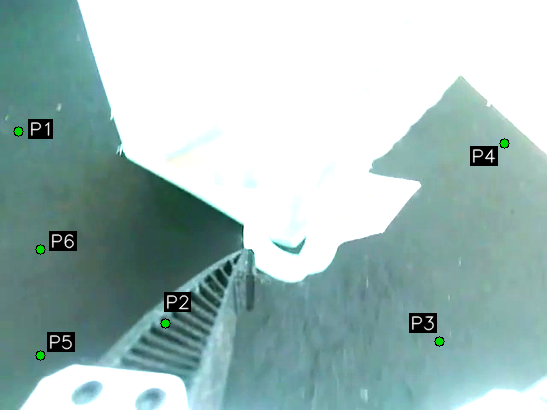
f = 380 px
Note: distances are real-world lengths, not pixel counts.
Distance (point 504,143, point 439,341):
18.6 centimeters
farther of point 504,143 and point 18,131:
Point 504,143
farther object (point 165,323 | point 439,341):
Point 439,341
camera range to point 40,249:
20.2 centimeters
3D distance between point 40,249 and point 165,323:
14.0 centimeters
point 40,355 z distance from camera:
18.1 centimeters
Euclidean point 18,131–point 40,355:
13.2 centimeters
